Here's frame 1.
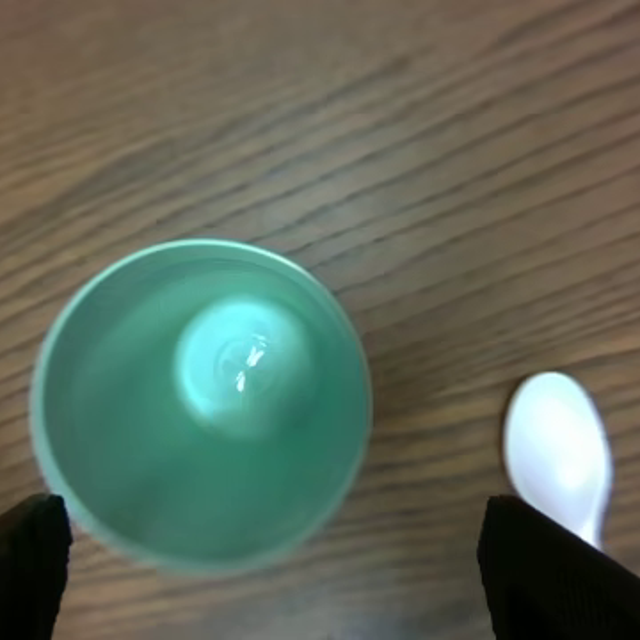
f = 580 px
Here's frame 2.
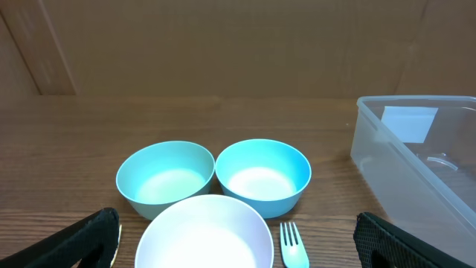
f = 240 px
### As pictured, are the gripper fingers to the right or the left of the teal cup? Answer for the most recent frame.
Right.

